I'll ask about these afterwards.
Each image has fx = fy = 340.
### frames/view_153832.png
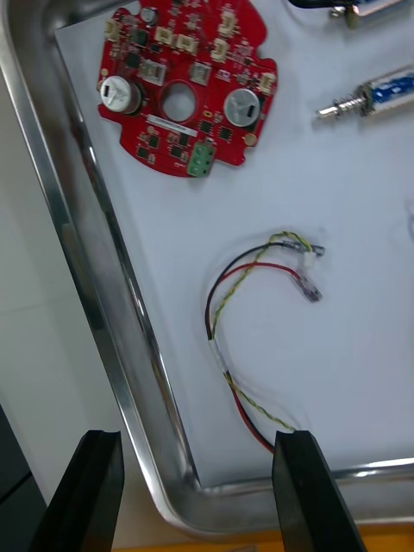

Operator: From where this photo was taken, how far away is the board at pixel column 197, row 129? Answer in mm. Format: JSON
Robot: {"result_mm": 178}
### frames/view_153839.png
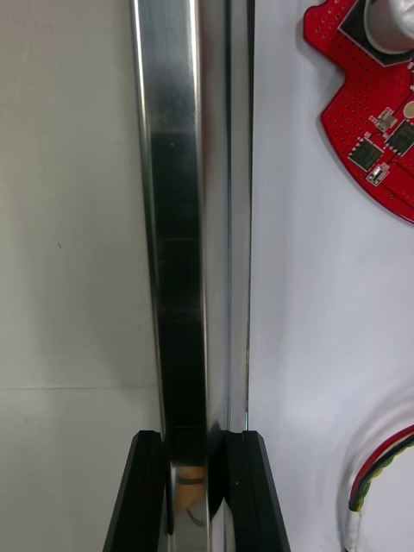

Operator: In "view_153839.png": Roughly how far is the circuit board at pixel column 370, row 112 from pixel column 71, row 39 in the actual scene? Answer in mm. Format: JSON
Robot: {"result_mm": 72}
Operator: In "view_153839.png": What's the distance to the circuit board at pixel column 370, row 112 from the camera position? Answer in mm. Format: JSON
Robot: {"result_mm": 78}
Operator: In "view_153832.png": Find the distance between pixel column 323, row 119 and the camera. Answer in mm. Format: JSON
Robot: {"result_mm": 174}
